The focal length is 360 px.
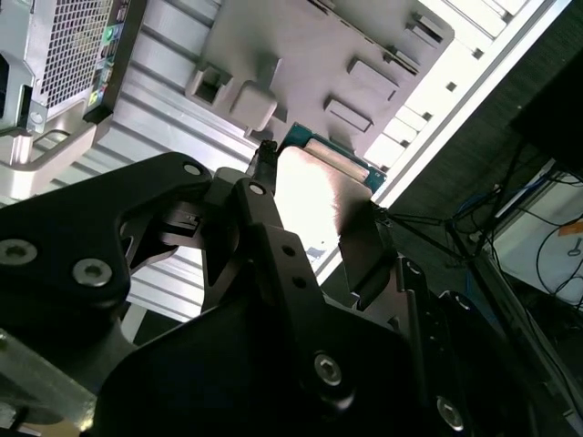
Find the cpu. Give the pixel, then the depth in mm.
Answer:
(310, 178), 143 mm

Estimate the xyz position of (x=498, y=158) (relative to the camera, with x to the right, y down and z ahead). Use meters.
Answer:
(0.770, -0.214, 1.322)

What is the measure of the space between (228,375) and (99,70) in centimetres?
38.3

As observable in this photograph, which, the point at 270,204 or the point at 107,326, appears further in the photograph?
the point at 270,204

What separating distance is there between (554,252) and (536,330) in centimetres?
44.2

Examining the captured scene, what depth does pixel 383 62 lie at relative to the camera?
0.379m

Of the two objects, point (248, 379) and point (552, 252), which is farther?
point (552, 252)

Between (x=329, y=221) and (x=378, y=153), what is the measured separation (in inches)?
12.49

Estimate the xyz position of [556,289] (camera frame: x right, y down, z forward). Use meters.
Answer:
(1.129, 0.307, 1.515)

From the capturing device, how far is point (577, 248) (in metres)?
1.378

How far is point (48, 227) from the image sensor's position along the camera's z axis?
67mm

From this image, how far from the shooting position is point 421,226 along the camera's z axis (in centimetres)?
142.5

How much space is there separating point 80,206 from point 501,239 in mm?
1547

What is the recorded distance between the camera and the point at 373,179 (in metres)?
0.146

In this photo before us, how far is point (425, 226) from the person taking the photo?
1425 millimetres

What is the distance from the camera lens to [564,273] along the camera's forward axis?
1.460 metres

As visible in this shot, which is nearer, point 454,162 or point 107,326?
point 107,326

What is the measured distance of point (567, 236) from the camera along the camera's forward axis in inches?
52.87
